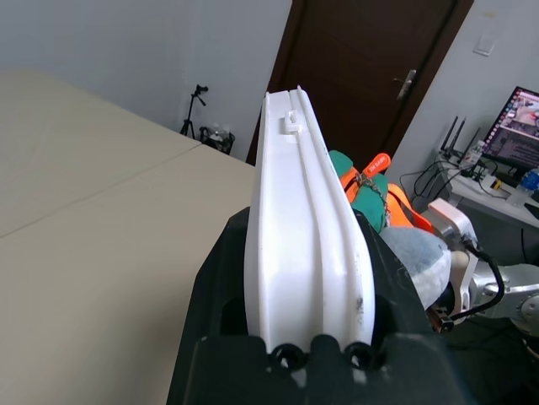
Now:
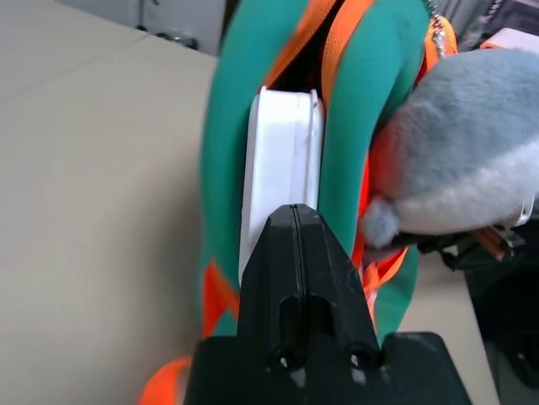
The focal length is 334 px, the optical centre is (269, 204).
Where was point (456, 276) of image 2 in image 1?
hidden
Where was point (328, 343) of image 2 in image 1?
on the gripper
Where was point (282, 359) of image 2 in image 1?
on the gripper
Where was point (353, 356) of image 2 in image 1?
on the gripper
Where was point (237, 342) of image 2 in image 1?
on the gripper
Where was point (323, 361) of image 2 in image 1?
on the gripper
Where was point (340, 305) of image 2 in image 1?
on the gripper
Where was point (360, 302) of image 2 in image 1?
on the gripper
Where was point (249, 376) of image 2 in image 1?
on the gripper
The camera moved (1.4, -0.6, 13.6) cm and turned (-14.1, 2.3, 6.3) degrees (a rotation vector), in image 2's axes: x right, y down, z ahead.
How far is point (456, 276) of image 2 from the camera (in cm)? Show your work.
Same point in image 1: hidden, so can't triangulate
Depth by eye ≈ 37.7 cm
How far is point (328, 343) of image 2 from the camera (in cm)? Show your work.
Same point in image 1: it moves with the camera, so can't triangulate
Depth by eye ≈ 6.4 cm
